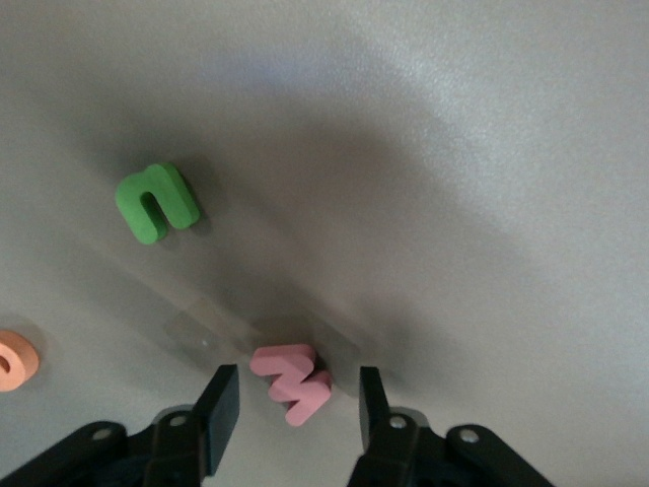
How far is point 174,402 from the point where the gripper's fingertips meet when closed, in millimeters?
57

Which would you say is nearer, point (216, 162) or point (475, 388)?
point (216, 162)

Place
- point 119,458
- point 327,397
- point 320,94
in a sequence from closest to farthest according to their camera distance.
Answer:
point 119,458 → point 320,94 → point 327,397

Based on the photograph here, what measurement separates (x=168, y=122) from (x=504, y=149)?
0.377ft

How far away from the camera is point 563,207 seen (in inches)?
5.35

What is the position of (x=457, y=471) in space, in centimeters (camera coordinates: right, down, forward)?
(3.4, 5.9, 10.1)

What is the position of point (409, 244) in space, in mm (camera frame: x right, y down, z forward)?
(30, 0, 143)

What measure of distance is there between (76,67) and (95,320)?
9.6cm

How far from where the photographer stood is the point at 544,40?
12.1cm

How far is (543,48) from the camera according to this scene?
4.79 inches

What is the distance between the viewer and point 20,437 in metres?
0.18

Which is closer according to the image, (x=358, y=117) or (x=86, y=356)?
(x=358, y=117)

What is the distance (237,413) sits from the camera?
159 millimetres

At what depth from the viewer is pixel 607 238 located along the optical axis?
0.14 m

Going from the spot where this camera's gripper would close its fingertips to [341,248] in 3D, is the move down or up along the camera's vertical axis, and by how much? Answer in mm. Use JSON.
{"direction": "up", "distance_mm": 59}

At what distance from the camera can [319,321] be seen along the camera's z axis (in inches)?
6.08

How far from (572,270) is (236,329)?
12.9cm

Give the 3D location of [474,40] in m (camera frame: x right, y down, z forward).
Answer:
(0.046, -0.064, 0.122)

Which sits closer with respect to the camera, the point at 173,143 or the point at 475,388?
the point at 173,143

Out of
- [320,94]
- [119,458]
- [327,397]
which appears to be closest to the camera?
[119,458]

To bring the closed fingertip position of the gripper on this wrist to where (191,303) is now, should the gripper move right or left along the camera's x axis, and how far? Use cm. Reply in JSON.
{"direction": "left", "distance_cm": 4.3}

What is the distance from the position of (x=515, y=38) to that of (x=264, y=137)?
86 millimetres

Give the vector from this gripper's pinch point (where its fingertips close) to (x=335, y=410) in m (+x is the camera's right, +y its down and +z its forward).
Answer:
(0.014, 0.011, 0.003)

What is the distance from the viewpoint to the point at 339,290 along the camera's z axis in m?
0.15

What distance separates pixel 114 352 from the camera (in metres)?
0.17

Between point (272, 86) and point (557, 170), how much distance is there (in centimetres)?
10.0

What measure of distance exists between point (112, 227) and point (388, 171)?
0.345 ft
